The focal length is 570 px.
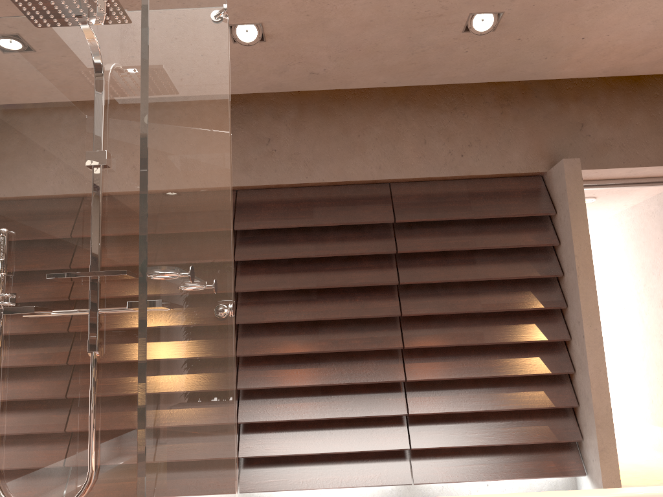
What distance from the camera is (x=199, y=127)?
1.49 meters

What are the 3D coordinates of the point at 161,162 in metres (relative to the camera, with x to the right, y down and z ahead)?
(-0.33, -0.17, 1.13)

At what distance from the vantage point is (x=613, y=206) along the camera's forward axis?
12.7 feet

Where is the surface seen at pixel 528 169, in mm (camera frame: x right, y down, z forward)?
(1237, -499, 3616)

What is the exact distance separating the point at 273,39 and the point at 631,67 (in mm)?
2098

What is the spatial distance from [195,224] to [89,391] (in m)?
0.79

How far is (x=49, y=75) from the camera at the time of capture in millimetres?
2022

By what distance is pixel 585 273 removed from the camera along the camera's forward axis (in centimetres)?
325

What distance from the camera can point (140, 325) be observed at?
0.99 meters

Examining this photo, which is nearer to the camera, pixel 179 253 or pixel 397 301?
pixel 179 253

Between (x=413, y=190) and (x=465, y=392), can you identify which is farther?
(x=413, y=190)

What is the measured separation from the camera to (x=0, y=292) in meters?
1.86

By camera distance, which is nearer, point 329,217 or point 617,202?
point 329,217

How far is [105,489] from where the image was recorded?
1.79m

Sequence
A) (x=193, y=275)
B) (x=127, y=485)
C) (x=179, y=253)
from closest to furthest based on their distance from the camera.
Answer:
(x=179, y=253) → (x=193, y=275) → (x=127, y=485)

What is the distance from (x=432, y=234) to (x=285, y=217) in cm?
90

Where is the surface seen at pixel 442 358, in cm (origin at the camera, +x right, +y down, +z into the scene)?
(66, 65, 341)

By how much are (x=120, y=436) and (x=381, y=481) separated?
1.86 metres

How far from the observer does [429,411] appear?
329cm

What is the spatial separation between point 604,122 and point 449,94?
1003 millimetres

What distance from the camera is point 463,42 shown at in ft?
9.76

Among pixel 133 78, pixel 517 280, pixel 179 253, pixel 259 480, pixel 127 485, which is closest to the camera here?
pixel 179 253

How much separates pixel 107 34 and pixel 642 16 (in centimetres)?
248
